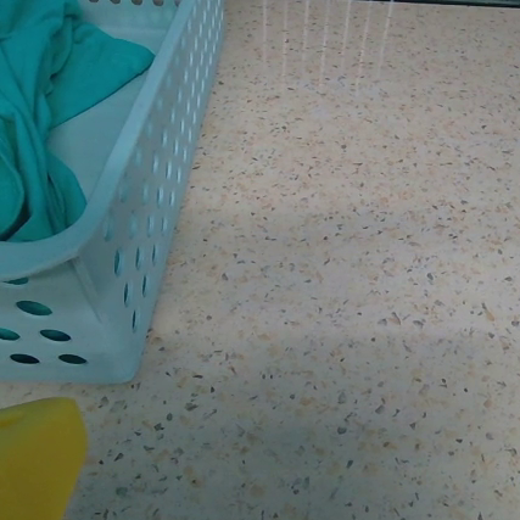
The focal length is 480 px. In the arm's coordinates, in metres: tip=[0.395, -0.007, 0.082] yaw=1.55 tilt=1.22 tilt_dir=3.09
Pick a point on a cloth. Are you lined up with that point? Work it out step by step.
Cloth: at (12, 63)
Going straight down, the gripper lands at: (297, 518)
Offset right in the picture ≈ -0.152 m
Offset up in the picture ≈ 0.191 m
Picture right, in the arm's axes = (cos(yaw), sin(yaw)) = (cos(1.55), sin(1.55)) = (0.021, 1.000)
Picture up, in the arm's axes = (-sin(yaw), cos(yaw)) = (-1.000, 0.021)
Move = offset right × picture right + offset up × picture up = -0.152 × (0.021, 1.000) + 0.191 × (-1.000, 0.021) = (-0.194, -0.148) m
Target = tip + move = (0.395, -0.007) + (-0.194, -0.148) = (0.201, -0.155) m
Length of the move = √((-0.194)² + (-0.148)²) = 0.244 m
Lined up (within 0.02 m)? 0.244 ≥ 0.02, so no
